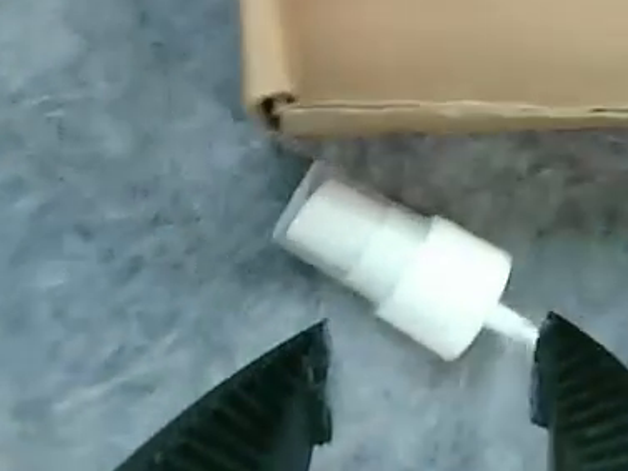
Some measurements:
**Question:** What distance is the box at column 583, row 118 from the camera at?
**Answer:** It's about 0.111 m away.

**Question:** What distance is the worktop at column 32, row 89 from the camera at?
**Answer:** It's about 0.148 m away.

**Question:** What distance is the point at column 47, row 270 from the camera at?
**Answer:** It's about 0.149 m away.

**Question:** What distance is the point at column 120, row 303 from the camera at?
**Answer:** It's about 0.149 m away.

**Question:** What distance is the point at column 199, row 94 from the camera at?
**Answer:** It's about 0.148 m away.

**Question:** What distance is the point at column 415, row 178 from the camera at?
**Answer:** It's about 0.149 m away.

